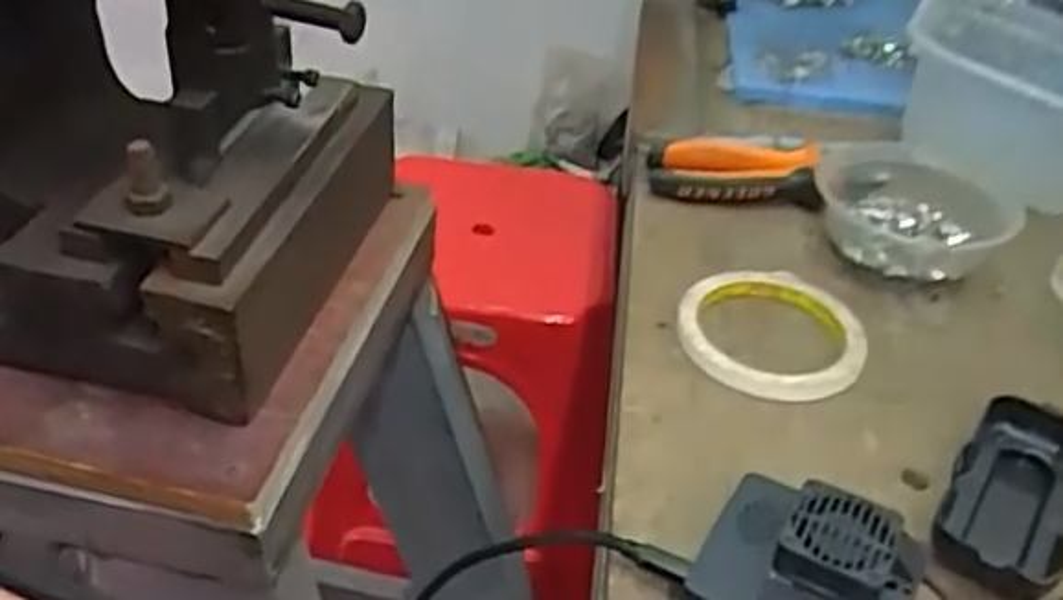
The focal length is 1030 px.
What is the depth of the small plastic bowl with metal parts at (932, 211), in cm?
62.5
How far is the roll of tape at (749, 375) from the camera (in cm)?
55.1
